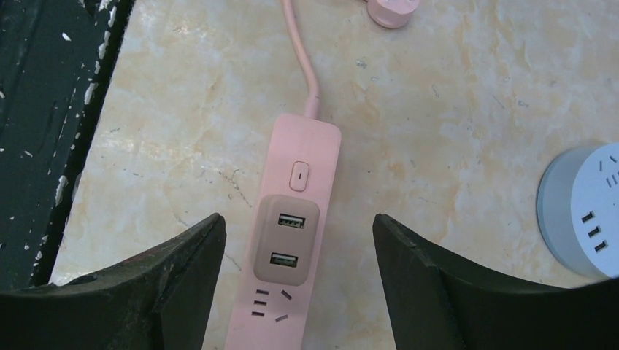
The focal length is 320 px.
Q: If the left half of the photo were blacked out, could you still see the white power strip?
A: yes
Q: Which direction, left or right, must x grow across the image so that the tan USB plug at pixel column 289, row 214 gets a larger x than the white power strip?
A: left
